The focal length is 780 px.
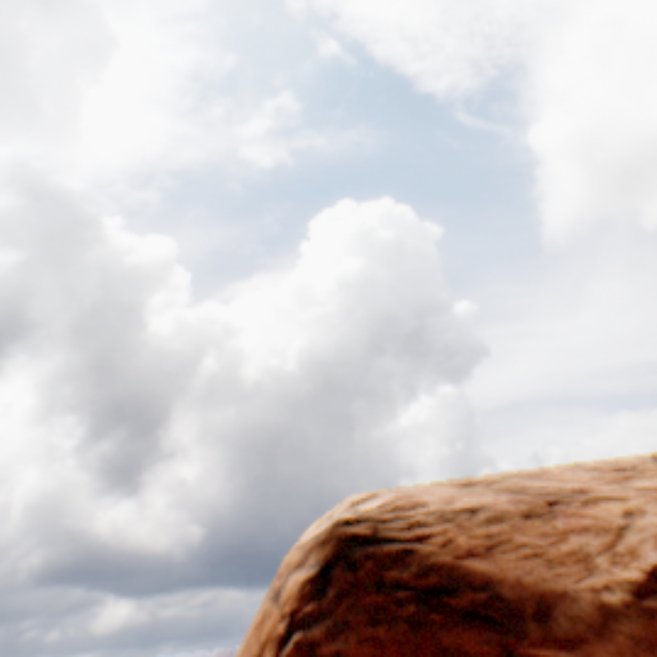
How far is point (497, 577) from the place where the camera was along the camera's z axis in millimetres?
9934

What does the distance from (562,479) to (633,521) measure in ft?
8.99

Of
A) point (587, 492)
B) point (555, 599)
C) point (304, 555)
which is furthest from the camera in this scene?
point (587, 492)

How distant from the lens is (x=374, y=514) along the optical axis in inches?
444

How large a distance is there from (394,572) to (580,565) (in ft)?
7.50

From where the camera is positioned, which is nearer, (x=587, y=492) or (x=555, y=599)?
(x=555, y=599)

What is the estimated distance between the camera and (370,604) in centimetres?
994

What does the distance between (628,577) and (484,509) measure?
2077 mm

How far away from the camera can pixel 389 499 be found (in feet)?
39.4

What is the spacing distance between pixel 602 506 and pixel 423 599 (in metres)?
3.50

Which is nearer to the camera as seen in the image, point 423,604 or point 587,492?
point 423,604

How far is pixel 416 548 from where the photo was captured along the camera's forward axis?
10362 mm

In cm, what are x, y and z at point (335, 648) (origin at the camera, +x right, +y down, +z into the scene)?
(14, 350, 979)

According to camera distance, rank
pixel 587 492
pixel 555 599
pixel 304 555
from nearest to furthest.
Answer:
pixel 555 599, pixel 304 555, pixel 587 492

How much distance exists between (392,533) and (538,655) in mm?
2245

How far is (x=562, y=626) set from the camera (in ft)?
30.8

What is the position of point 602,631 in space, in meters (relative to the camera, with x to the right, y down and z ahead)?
(3.03, 3.24, 9.31)

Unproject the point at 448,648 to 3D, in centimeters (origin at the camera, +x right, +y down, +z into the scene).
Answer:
(134, 337, 933)

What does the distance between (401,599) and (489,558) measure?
1.23 meters

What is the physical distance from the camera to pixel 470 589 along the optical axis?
984 cm

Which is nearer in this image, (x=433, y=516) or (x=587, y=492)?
(x=433, y=516)

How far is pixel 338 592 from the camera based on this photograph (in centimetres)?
1017

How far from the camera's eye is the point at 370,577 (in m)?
10.1
